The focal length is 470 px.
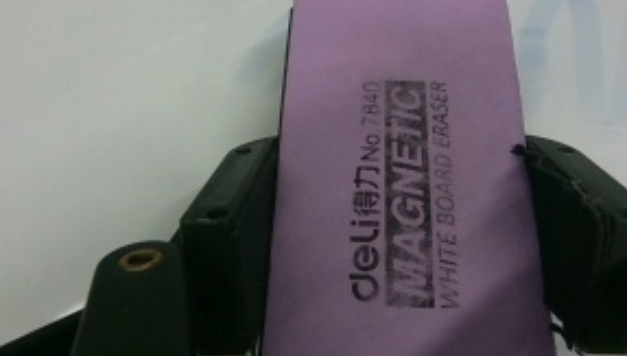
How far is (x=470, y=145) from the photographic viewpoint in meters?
0.084

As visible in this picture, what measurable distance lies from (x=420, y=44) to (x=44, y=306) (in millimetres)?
104

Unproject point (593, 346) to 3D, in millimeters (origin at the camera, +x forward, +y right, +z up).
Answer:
(68, 42, -25)

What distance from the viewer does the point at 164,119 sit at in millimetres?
133

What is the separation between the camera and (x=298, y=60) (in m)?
0.092

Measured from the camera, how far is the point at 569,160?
0.078 m

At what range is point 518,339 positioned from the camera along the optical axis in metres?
0.074

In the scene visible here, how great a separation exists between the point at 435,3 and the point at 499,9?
0.013 metres

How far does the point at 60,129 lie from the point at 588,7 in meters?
0.159

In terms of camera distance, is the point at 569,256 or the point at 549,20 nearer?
the point at 569,256

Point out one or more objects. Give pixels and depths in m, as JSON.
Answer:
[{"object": "purple whiteboard eraser", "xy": [405, 180], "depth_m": 0.082}]

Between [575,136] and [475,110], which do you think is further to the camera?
[575,136]

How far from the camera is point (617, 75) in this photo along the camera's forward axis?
0.128m

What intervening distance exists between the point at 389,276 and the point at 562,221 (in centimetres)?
2.9

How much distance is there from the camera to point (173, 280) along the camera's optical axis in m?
0.063

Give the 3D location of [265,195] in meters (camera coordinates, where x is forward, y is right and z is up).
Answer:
(0.080, -0.008, -0.003)

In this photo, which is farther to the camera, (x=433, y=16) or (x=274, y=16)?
(x=274, y=16)

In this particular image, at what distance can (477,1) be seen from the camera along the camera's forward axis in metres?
0.095
